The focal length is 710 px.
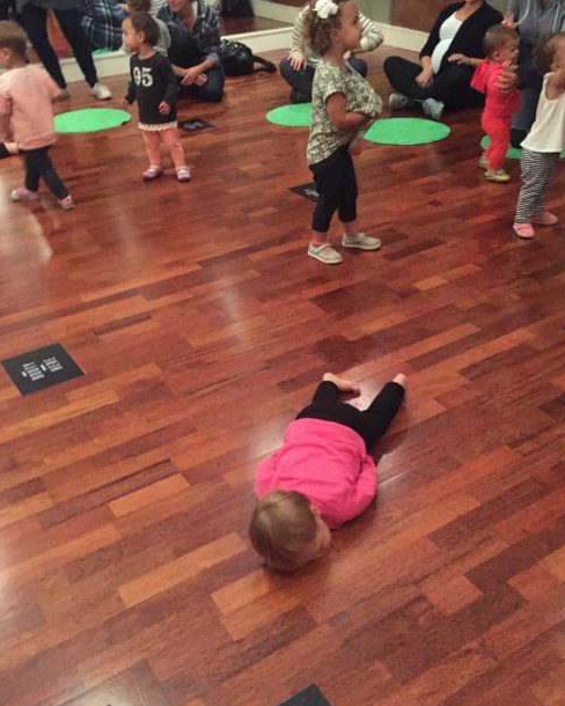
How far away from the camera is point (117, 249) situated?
3.27 metres

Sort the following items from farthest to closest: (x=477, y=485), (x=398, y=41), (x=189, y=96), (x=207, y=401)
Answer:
1. (x=398, y=41)
2. (x=189, y=96)
3. (x=207, y=401)
4. (x=477, y=485)

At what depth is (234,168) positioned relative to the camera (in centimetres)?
415

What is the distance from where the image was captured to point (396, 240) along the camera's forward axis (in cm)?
324

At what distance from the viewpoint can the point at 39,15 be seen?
16.5 feet

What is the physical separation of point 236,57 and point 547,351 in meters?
4.44

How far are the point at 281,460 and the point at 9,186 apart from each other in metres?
2.88

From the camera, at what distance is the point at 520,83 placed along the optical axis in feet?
13.1

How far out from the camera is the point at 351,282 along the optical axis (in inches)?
115

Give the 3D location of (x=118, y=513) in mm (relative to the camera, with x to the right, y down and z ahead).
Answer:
(-431, 422, 1873)

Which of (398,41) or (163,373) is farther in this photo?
(398,41)

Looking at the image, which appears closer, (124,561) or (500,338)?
(124,561)

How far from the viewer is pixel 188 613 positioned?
1.61 meters

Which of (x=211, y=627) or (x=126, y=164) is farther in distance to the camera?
(x=126, y=164)

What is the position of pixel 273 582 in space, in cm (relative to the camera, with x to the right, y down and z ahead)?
(-2, 54, 168)

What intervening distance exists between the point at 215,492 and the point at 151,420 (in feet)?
1.29

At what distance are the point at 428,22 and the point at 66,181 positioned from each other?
3.82m

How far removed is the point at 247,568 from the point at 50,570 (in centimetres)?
48

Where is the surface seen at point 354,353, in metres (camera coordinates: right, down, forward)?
(0.25, 0.00, 2.47)

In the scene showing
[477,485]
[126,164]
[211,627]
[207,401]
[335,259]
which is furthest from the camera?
[126,164]

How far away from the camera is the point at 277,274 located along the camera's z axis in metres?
2.99

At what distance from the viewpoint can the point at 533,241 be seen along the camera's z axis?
3.16 metres

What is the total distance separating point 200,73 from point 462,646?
4.74 metres
